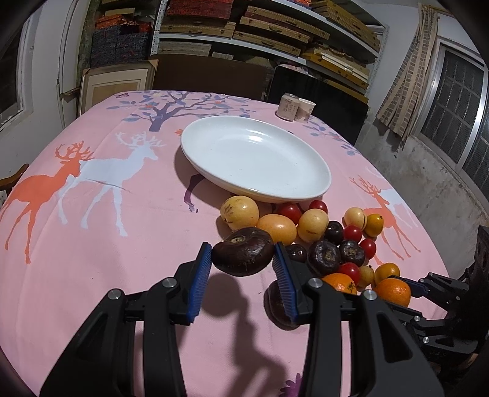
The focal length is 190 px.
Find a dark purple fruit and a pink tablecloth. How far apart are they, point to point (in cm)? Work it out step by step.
Dark purple fruit: pixel (243, 251), depth: about 11.0 cm
Pink tablecloth: pixel (92, 244), depth: about 14.0 cm
Difference across the image: about 15.1 cm
Depth difference = 14.0 - 11.0 = 3.0 cm
Distance = sqrt(difference across the image^2 + depth difference^2) = sqrt(15.1^2 + 3.0^2) = 15.4 cm
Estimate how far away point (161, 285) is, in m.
0.07
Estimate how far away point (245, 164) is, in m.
0.30
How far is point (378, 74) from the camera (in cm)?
117.5
